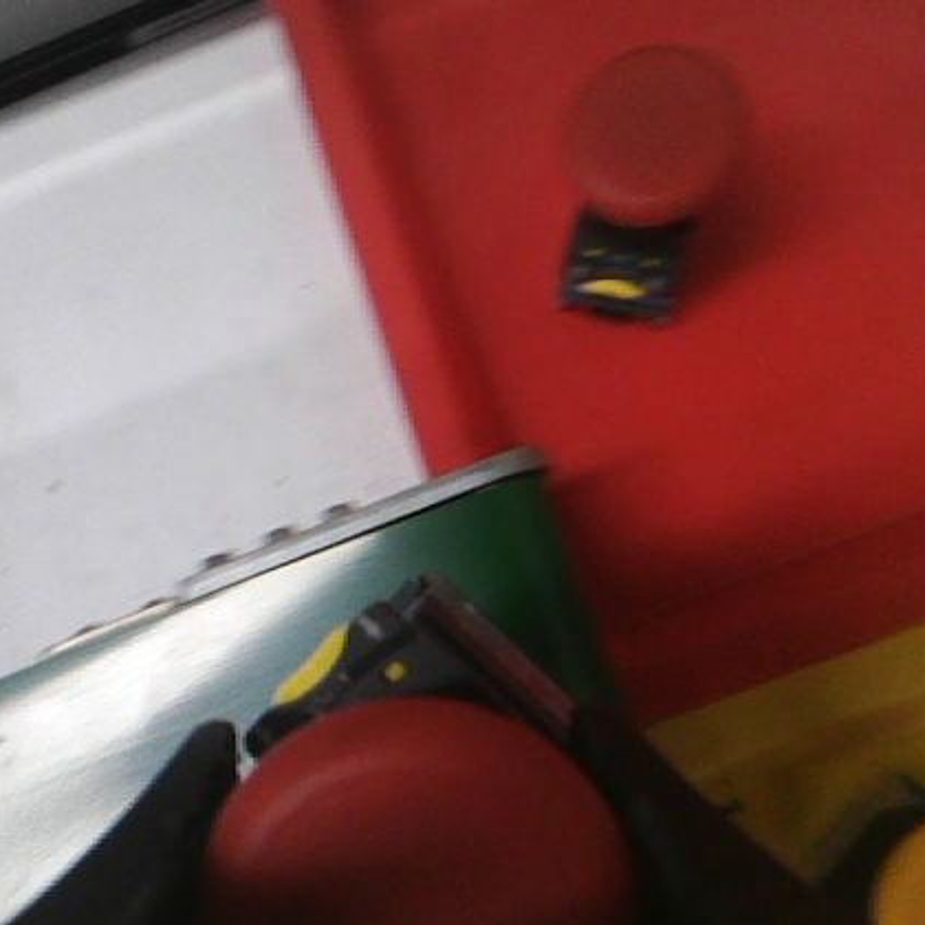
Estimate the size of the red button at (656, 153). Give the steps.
Real span ~ 3.7 cm
Endpoints: (656, 47), (656, 225)
Span in the image = 225 - 47 = 178 px
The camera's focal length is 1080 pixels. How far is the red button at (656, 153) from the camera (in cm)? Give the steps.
Distance from the camera = focal length * real span / span in the image = 1080 * 3.7 / 178 = 22.4 cm
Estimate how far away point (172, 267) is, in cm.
31.9
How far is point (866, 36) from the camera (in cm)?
29.9
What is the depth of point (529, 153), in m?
0.308
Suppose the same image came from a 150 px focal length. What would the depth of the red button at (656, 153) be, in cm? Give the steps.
Distance from the camera = focal length * real span / span in the image = 150 * 3.7 / 178 = 3.1 cm
